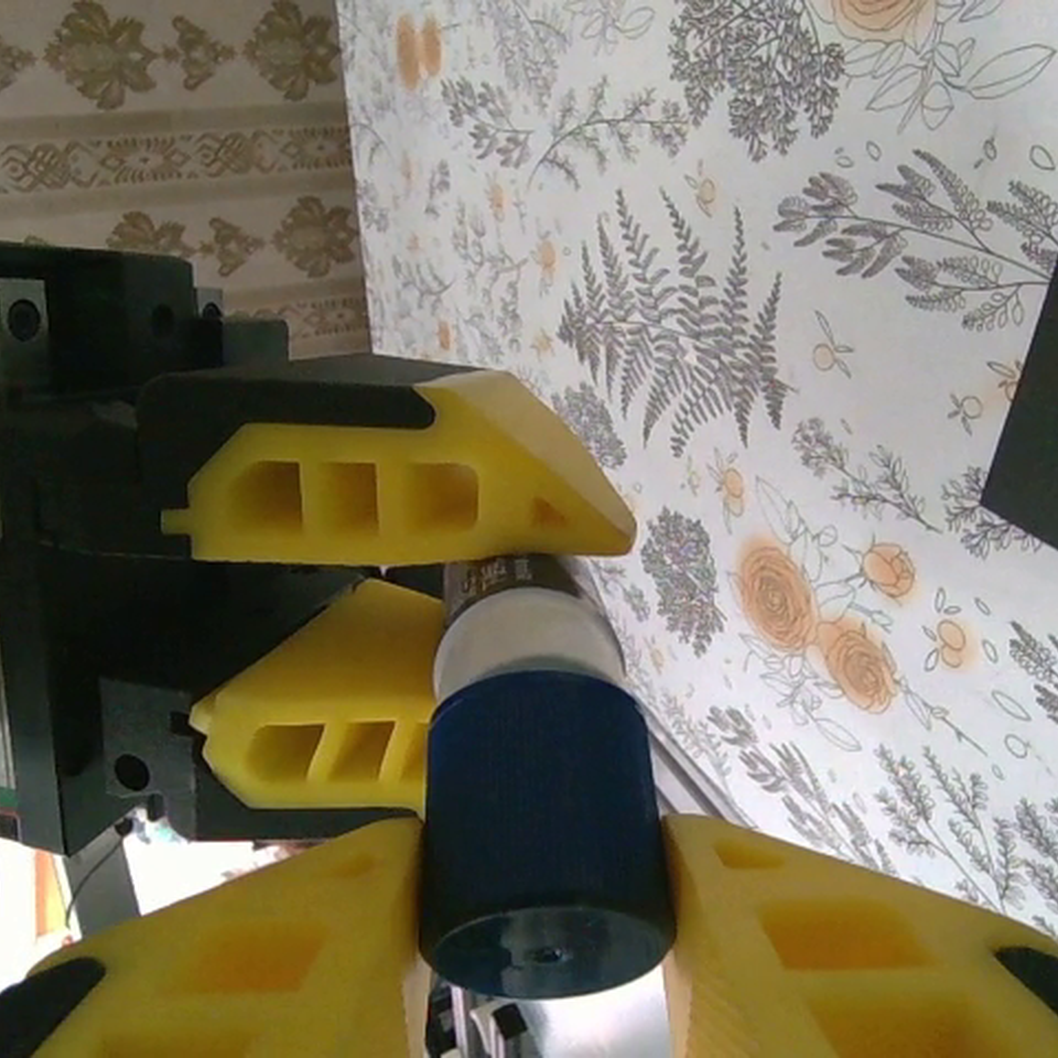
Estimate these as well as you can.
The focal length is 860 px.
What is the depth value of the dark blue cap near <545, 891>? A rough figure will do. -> Close to 8 centimetres.
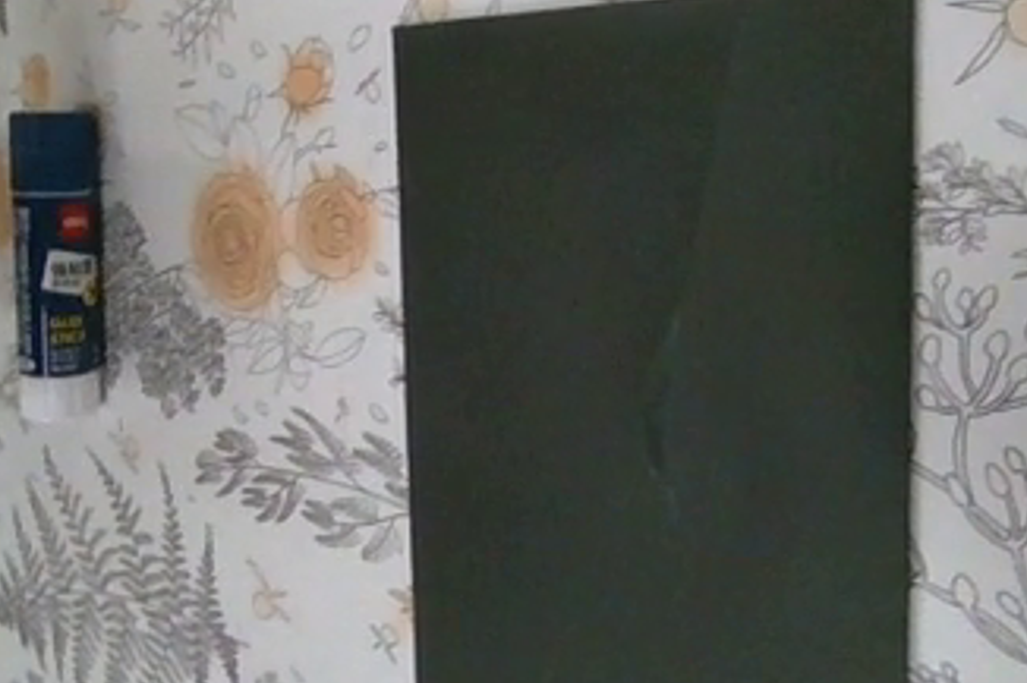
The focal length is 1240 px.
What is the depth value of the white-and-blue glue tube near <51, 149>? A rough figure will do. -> Close to 38 centimetres.
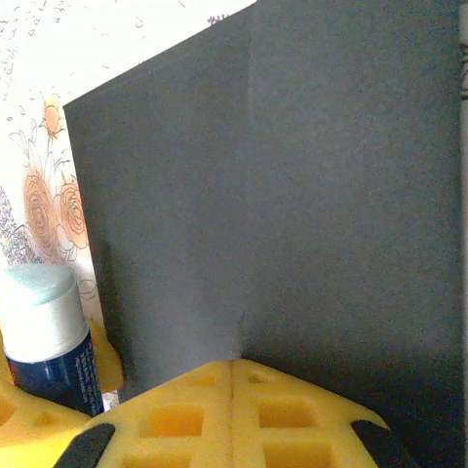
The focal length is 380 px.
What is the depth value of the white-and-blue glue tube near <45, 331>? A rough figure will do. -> Close to 11 centimetres.
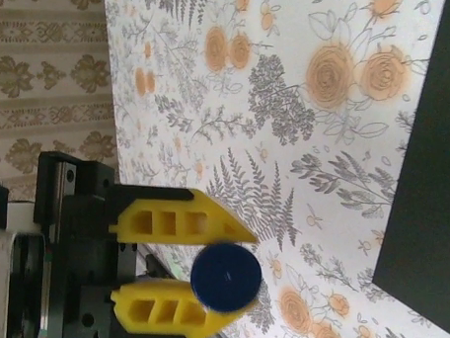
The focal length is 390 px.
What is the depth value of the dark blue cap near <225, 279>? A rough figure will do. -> Close to 13 centimetres.
